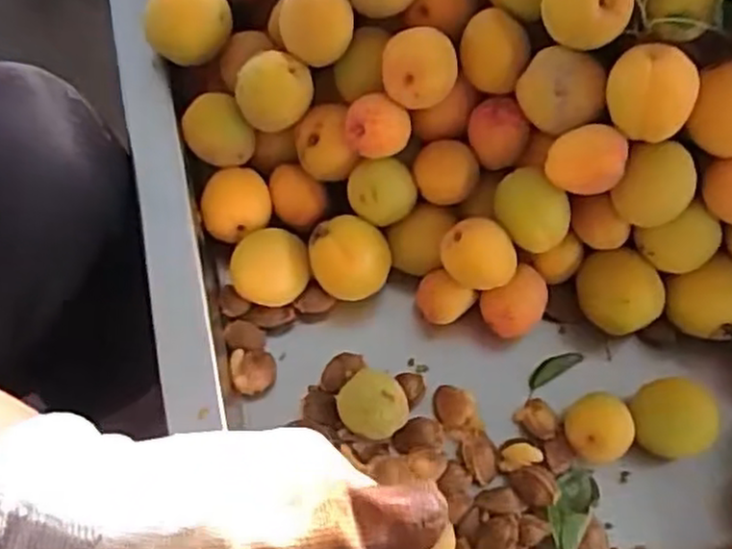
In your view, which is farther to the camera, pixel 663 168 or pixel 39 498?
pixel 663 168

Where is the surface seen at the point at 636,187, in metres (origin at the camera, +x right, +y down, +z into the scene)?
(0.132, -0.043, 0.345)

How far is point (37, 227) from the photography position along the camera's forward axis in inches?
12.19

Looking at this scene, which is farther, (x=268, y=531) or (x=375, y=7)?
(x=375, y=7)

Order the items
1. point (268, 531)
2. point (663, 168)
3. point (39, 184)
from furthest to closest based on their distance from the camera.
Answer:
1. point (663, 168)
2. point (39, 184)
3. point (268, 531)

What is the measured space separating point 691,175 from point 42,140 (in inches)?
11.64

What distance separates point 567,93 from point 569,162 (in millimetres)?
33

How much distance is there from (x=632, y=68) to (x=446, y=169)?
101mm

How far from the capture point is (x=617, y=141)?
32.9 cm

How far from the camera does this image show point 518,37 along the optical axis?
0.349 metres

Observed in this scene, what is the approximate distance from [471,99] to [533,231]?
7.8 centimetres

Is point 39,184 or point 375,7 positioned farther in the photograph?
point 375,7

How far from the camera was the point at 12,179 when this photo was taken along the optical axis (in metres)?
0.302

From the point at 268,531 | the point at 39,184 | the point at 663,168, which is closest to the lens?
the point at 268,531

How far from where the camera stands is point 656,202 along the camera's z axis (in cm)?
34.6

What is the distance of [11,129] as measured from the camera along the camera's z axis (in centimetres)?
29.9

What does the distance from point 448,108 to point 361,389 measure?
0.154m

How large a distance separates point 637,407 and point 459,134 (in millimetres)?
172

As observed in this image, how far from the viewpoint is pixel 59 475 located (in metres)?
0.210

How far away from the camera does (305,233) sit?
0.385m

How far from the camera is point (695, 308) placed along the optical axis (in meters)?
0.371

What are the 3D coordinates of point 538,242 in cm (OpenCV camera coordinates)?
(8.7, -1.6, 35.9)

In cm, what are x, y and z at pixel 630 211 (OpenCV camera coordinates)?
(13.2, -3.2, 35.2)
